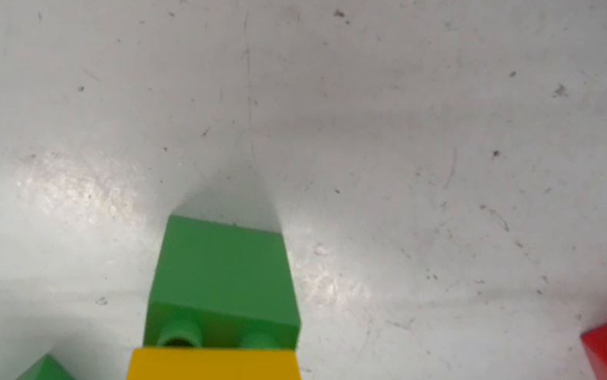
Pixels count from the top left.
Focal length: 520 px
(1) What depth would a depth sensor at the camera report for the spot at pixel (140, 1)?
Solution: 11.6 cm
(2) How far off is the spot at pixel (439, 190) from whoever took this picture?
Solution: 14.4 cm
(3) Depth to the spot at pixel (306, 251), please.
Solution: 14.5 cm
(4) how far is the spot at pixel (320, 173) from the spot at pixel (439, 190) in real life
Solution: 3.2 cm
